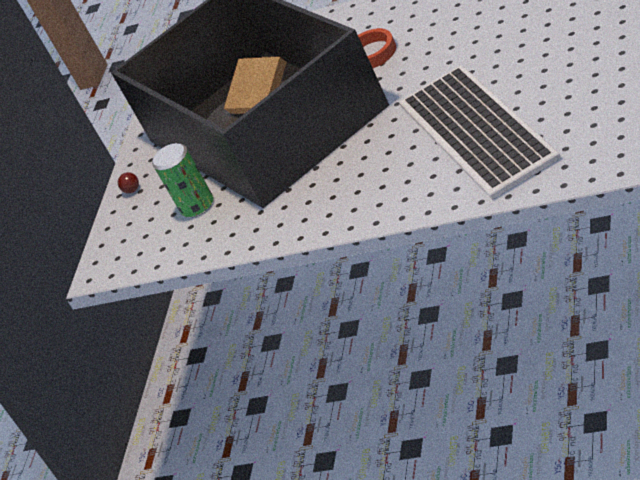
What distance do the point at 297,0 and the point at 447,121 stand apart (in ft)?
6.077

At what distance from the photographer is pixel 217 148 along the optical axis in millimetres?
2738

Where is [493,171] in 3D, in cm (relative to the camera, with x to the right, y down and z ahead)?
(27.7, -10.9, 256.4)

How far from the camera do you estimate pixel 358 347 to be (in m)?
3.326

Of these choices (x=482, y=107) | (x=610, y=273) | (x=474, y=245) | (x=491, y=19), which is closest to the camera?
(x=482, y=107)

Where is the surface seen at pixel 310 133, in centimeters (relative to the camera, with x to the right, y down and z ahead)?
(-1.6, -18.3, 276.3)

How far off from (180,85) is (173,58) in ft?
0.188

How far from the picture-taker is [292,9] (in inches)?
113.35

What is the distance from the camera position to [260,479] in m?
3.152

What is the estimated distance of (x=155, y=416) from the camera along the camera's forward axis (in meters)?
3.411

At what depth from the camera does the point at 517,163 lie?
255.7 centimetres

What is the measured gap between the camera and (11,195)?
3.132m

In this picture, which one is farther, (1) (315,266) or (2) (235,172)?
(1) (315,266)

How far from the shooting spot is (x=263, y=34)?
3.078 meters

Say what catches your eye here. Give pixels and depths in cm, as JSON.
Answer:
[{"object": "box", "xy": [253, 82], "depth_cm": 292.1}, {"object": "keyboard", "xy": [479, 132], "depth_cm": 265.5}]

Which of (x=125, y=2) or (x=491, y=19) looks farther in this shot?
(x=125, y=2)

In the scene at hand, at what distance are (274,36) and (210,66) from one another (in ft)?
0.452

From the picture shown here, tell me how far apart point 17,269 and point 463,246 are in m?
0.953
